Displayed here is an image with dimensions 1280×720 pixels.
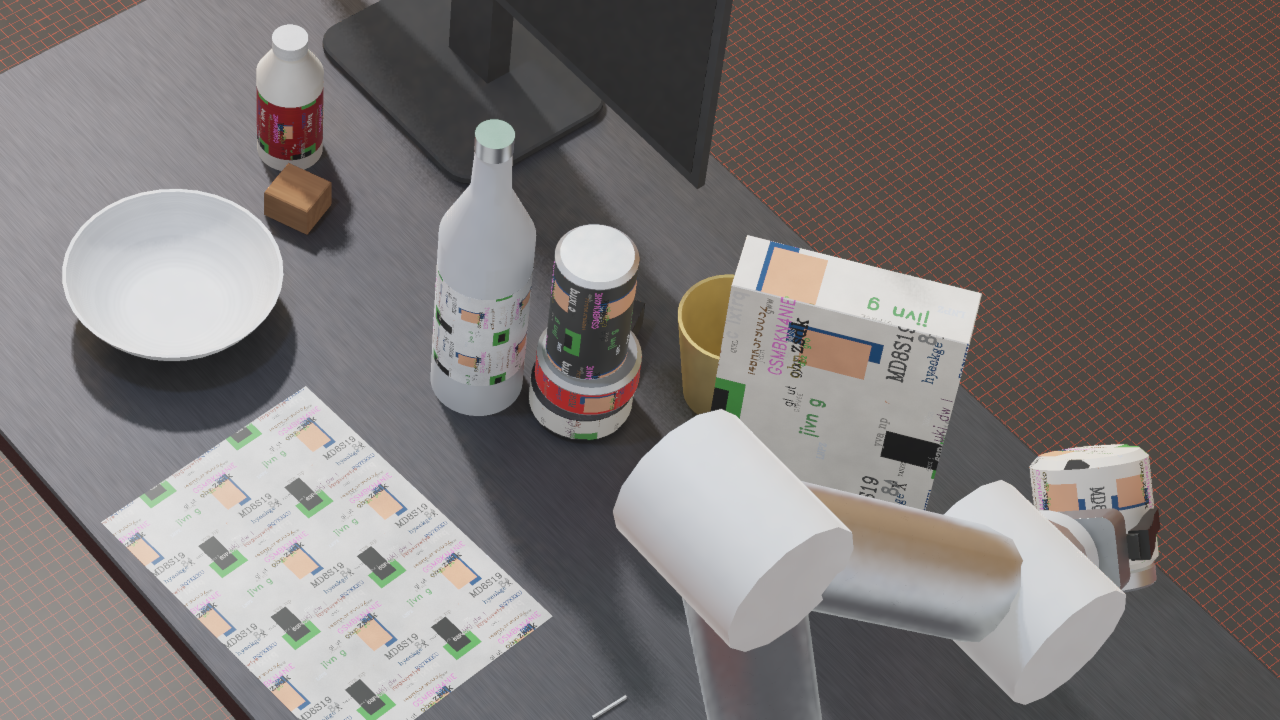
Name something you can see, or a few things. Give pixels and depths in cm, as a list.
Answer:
- can (591, 301): 253.0 cm
- bottle (289, 101): 274.5 cm

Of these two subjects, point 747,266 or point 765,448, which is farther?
point 747,266

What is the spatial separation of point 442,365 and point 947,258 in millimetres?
1177

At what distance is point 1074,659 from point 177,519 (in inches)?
31.60

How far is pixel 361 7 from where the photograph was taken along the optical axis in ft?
9.66

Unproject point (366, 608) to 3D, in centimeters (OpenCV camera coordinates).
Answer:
(-21.3, 19.3, 254.4)

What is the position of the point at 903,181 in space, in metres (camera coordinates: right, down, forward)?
(0.303, -0.205, 3.760)

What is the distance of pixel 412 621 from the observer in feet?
8.33

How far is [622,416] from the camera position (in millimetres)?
2659

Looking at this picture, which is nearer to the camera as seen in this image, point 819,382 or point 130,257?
point 819,382

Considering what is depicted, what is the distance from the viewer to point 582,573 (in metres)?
2.58

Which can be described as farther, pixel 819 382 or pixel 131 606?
pixel 131 606

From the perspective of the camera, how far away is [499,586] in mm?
2567

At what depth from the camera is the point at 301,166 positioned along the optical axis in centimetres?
281.3

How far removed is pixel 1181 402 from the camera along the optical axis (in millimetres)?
3593

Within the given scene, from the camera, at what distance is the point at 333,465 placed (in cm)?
262.6

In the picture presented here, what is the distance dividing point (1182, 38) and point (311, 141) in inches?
58.79

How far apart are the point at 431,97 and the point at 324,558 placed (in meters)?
0.49
